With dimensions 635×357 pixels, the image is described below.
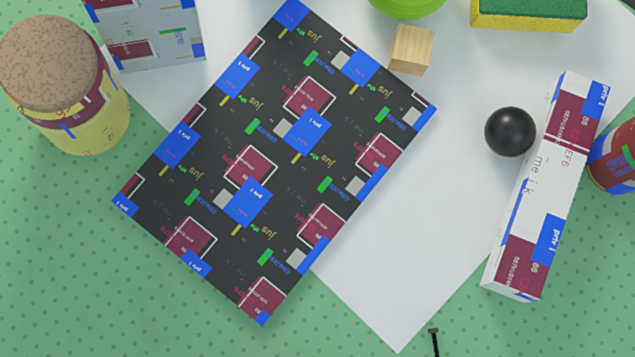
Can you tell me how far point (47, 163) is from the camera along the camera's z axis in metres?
0.715

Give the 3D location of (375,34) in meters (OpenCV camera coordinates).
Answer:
(0.051, -0.125, 0.752)

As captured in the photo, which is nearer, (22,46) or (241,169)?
(22,46)

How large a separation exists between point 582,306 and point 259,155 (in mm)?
296

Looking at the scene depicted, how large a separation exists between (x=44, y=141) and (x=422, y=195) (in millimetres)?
320

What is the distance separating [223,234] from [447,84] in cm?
23.2

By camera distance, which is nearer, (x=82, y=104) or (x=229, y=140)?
(x=82, y=104)

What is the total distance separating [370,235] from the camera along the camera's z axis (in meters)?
0.720

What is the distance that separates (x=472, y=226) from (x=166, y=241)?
0.254m

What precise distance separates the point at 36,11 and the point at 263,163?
23.8 cm

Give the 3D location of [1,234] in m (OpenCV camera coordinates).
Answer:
(-0.259, 0.046, 0.702)

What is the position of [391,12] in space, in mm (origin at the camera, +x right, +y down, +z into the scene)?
(61, -137, 714)

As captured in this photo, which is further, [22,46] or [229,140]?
[229,140]

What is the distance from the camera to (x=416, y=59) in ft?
2.354

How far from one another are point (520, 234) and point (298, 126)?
0.661 feet

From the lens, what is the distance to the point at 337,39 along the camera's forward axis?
0.739 m

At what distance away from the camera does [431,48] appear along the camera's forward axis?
2.362ft

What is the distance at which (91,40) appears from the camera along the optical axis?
604mm

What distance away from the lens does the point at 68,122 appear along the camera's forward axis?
609 millimetres

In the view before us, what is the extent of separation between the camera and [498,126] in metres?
0.705

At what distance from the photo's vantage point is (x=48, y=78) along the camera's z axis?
22.77 inches
